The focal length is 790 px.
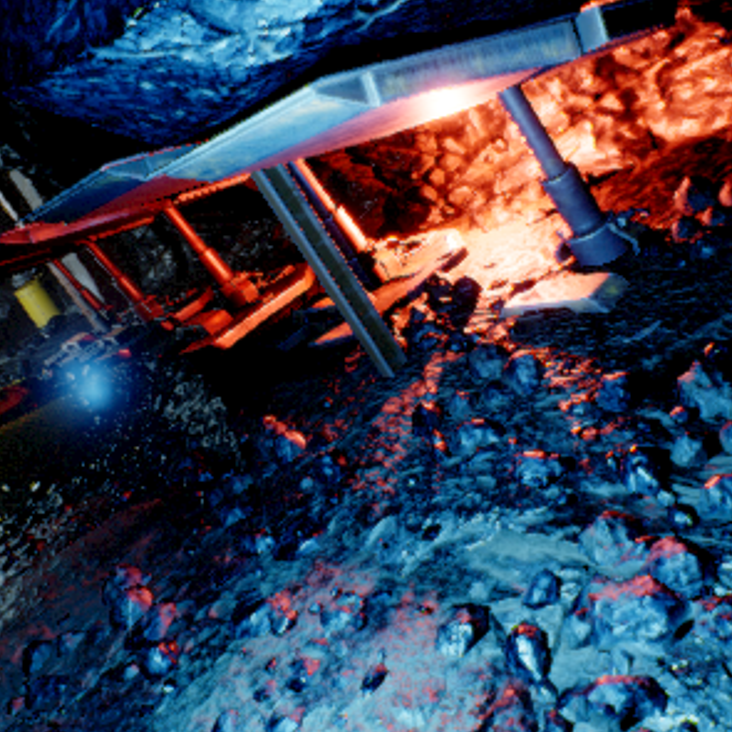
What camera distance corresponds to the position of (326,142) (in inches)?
177

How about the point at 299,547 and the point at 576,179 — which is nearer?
the point at 299,547

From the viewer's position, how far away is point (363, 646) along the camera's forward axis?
358 cm

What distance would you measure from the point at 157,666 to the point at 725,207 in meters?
4.41

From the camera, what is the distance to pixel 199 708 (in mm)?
3704

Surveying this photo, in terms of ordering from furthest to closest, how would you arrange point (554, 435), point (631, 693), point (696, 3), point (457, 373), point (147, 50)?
1. point (696, 3)
2. point (457, 373)
3. point (554, 435)
4. point (147, 50)
5. point (631, 693)

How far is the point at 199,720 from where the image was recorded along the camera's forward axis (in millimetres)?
3634

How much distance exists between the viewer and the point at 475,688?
10.3 feet

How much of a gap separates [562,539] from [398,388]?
2131mm

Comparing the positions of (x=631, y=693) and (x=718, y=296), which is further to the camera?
(x=718, y=296)

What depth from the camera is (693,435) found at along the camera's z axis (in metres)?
3.65

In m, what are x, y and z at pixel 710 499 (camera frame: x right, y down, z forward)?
(1.39, 0.53, 3.31)

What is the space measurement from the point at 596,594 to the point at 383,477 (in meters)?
1.69

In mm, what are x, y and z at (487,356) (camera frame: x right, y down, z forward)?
(763, -81, 5044)

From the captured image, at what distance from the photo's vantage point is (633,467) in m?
3.65

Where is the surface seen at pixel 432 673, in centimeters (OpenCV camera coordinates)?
(26, 121, 329)

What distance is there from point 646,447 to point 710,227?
7.36 feet

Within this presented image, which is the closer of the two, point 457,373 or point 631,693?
point 631,693

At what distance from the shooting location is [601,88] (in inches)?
287

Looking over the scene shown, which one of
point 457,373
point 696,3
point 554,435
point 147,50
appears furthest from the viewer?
point 696,3

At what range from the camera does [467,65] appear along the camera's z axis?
373 centimetres

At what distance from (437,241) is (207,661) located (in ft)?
16.3

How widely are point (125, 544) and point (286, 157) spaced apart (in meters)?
3.01
